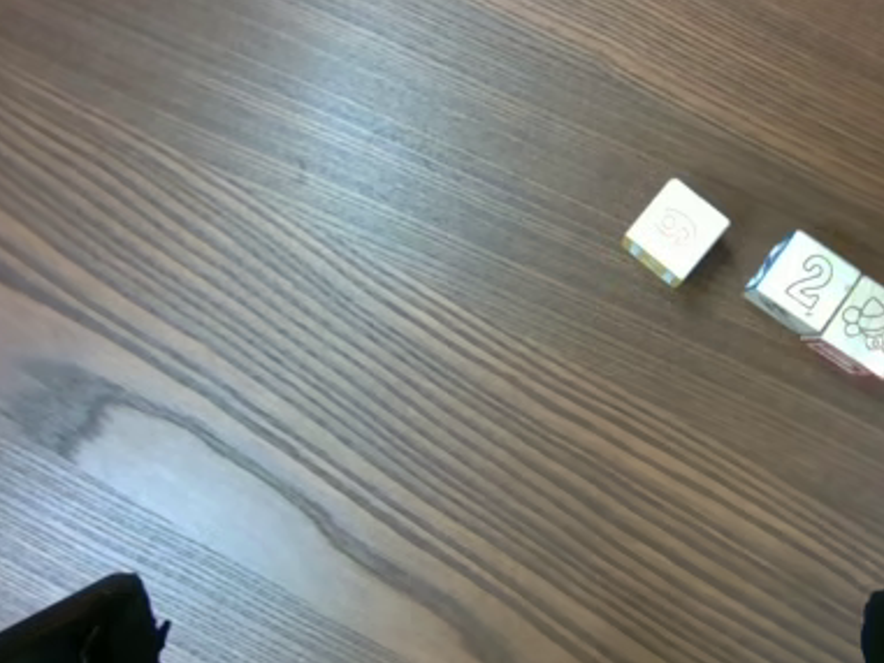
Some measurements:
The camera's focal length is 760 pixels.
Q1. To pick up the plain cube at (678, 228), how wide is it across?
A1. About 1.1in across.

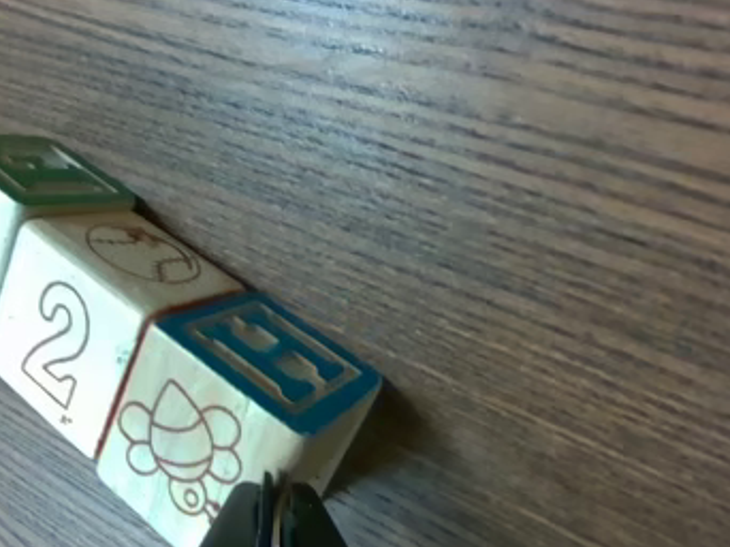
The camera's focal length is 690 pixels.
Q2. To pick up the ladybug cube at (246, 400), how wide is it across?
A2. About 1.4in across.

